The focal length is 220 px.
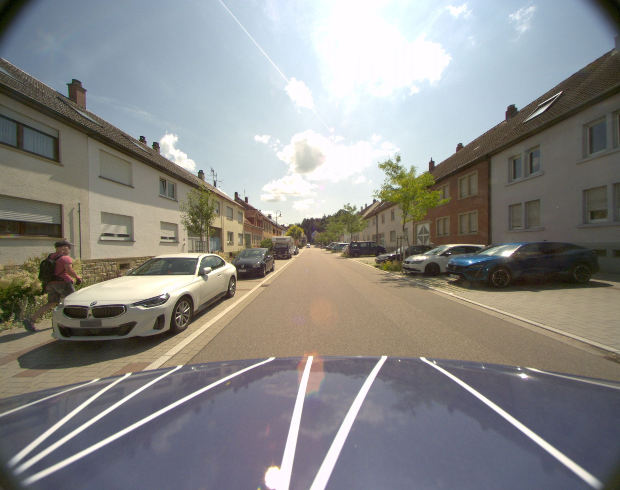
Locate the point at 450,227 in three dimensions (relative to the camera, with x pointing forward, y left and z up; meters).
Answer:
(18.86, -12.07, 1.71)

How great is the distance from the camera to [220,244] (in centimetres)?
2304

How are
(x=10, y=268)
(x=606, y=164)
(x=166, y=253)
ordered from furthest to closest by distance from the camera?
1. (x=166, y=253)
2. (x=606, y=164)
3. (x=10, y=268)

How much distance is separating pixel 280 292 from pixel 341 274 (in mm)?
4954

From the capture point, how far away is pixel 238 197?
41271mm

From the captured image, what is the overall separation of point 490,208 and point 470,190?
2.65 m

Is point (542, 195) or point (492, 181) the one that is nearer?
point (542, 195)

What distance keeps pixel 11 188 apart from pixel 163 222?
7.03 m

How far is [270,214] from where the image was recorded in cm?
6866

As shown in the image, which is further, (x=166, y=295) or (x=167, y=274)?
(x=167, y=274)

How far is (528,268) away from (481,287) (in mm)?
1421

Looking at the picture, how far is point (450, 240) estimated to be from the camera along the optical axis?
742 inches

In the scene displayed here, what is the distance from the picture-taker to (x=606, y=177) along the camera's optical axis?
8.88 metres

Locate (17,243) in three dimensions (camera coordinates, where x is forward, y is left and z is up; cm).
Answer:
(723, 976, 14)

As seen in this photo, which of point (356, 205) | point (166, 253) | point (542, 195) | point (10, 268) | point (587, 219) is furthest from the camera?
point (356, 205)

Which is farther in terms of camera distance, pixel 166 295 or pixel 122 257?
pixel 122 257

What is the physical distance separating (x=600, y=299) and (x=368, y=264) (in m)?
11.8

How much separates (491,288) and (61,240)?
1578cm

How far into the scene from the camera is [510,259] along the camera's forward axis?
7.29 meters

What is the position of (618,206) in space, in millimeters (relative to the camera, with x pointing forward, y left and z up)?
(8657, -12233, 1621)

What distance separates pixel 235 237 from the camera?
2686 cm

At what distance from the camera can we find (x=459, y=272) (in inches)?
303

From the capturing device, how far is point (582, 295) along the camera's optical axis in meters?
6.36
